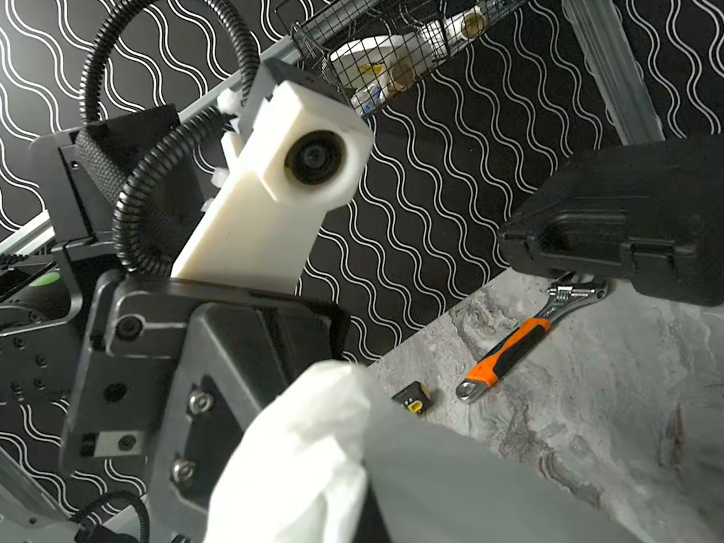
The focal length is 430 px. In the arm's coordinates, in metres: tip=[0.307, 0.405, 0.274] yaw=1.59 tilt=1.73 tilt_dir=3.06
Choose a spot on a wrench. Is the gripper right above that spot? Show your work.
Wrench: pixel (524, 338)
Where the gripper would land: below the image
Offset right in the image ≈ 0.085 m
Offset up in the image ≈ 0.326 m
Image right, in the arm's axes = (cos(yaw), sin(yaw)) = (cos(1.59), sin(1.59)) = (-0.019, 1.000)
Image up, in the arm's axes = (-sin(yaw), cos(yaw)) = (-1.000, -0.019)
Move = offset right · image right + offset up · image up = 0.085 · (-0.019, 1.000) + 0.326 · (-1.000, -0.019) = (-0.328, 0.079) m
Target = tip + move = (0.307, 0.405) + (-0.328, 0.079) = (-0.021, 0.484) m
Distance to move = √((-0.328)² + 0.079²) = 0.337 m
Lined up (within 0.02 m)? 0.337 ≥ 0.02, so no
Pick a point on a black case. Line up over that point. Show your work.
Black case: pixel (667, 206)
Where the gripper would land: below the image
Offset right in the image ≈ 0.255 m
Offset up in the image ≈ 0.317 m
Image right, in the arm's axes = (cos(yaw), sin(yaw)) = (cos(1.59), sin(1.59)) = (-0.019, 1.000)
Image up, in the arm's axes = (-sin(yaw), cos(yaw)) = (-1.000, -0.019)
Move = offset right · image right + offset up · image up = 0.255 · (-0.019, 1.000) + 0.317 · (-1.000, -0.019) = (-0.322, 0.249) m
Target = tip + move = (0.307, 0.405) + (-0.322, 0.249) = (-0.015, 0.654) m
Distance to move = √((-0.322)² + 0.249²) = 0.407 m
Lined up to begin with (within 0.02 m)? 0.407 ≥ 0.02, so no
